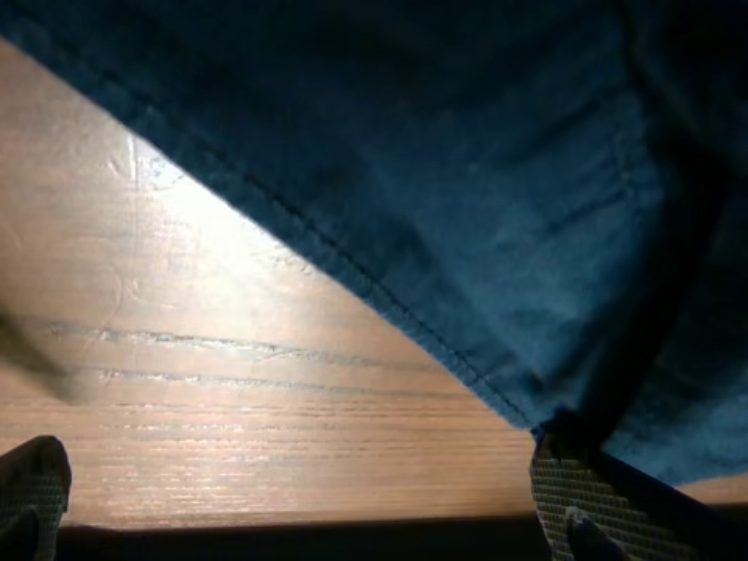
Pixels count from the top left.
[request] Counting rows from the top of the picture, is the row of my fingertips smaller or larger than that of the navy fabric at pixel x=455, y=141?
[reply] The row number is larger for the fingertips.
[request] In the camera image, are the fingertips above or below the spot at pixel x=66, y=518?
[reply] In the camera image, the fingertips are above the spot at pixel x=66, y=518.
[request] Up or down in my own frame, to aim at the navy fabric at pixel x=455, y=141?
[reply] Aiming the end effector at the navy fabric at pixel x=455, y=141 requires, in the camera image, a move up.
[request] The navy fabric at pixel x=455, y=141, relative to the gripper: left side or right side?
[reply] Compared with the jaws, the navy fabric at pixel x=455, y=141 is off to the right.
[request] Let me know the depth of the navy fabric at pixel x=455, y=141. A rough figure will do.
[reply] Measured from the camera, the navy fabric at pixel x=455, y=141 is 6 cm away.
